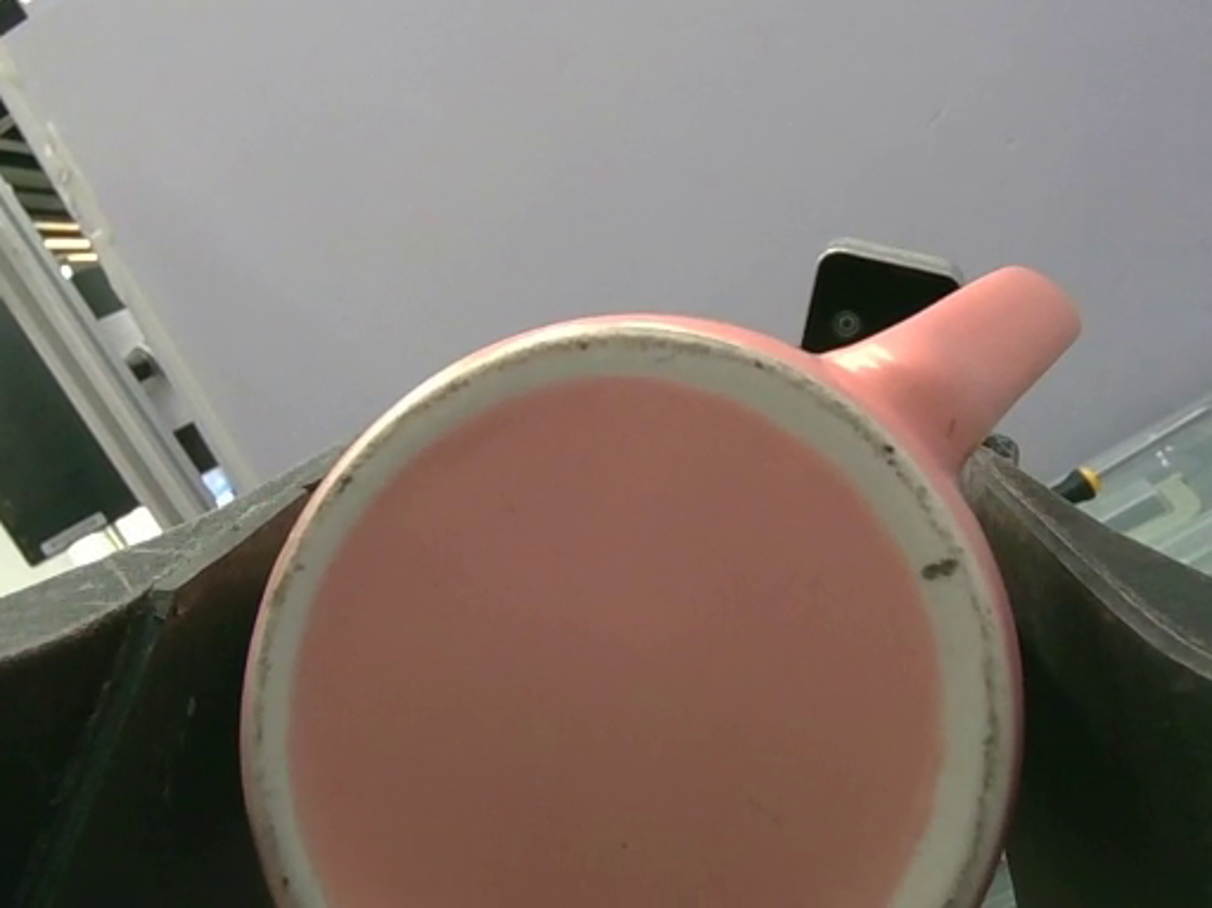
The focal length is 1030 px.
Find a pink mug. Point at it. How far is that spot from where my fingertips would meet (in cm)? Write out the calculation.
Where the fingertips would meet: pixel (666, 464), depth ≈ 14.9 cm
Pink mug: pixel (634, 681), depth ≈ 8.0 cm
Forward = object depth − fingertip depth = 8.0 − 14.9 = -6.9 cm
Right of the fingertips ≈ 0.0 cm
Down from the fingertips ≈ 0.8 cm
Distance = √(forward² + right² + down²) = √((-6.9)² + 0.0² + 0.8²) = 6.9 cm
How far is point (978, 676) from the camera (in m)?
0.077
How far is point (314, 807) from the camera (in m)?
0.081
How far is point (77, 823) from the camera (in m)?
0.076
